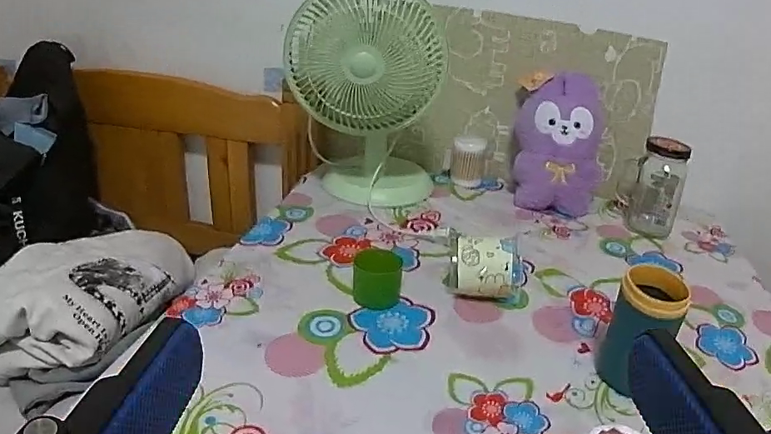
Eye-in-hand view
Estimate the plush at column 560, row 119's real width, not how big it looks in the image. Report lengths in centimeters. 12.8 centimeters
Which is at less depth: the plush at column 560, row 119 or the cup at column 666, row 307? the cup
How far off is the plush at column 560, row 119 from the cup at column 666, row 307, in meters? 0.438 meters
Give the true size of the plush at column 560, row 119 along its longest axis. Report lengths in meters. 0.220 meters
